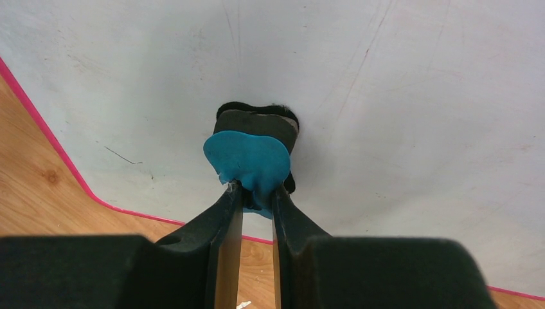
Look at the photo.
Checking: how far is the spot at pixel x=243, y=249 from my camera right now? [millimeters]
255 millimeters
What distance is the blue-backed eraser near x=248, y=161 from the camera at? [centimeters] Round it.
12 centimeters
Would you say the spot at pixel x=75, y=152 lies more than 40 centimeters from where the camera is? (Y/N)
N
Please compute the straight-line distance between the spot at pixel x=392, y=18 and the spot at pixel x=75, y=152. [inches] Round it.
7 inches
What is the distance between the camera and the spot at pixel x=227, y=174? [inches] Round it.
5 inches
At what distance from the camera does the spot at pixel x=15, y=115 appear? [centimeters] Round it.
25 centimeters
